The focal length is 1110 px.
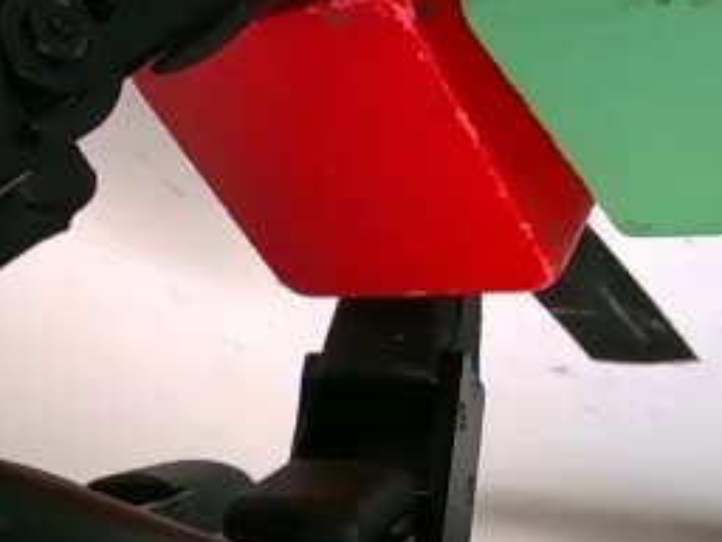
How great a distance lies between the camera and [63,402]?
22.20 inches

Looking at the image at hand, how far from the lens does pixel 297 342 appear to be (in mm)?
367

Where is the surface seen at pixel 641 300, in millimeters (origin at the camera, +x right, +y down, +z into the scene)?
(63, 7, 263)

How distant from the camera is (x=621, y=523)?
410 millimetres

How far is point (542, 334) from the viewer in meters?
0.298

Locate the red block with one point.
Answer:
(393,134)

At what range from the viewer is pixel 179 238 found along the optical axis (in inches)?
12.76

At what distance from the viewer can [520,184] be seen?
5.25 inches

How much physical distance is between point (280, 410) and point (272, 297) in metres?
0.109

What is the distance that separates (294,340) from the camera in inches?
14.41

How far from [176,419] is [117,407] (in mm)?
38

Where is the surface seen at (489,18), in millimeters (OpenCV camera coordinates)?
(13, -26, 119)

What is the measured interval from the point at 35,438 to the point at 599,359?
1.531 feet

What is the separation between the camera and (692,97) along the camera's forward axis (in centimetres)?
12.0
